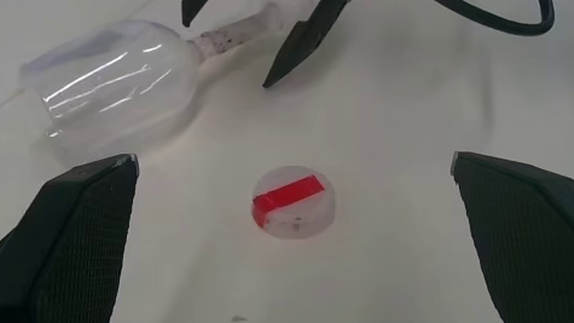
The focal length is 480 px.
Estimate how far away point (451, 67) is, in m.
0.30
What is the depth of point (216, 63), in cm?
32.8
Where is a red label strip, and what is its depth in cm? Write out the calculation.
Location: (309, 186)
Opposite edges: (254, 215), (316, 177)
Size in pixels = √((316 - 254)² + (215 - 177)²) = 73 px
Real size ≈ 3.5 cm
Depth = focal length × real size / size in pixels = 480 × 3.5 / 73 = 23.0 cm
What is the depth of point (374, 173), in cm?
24.2
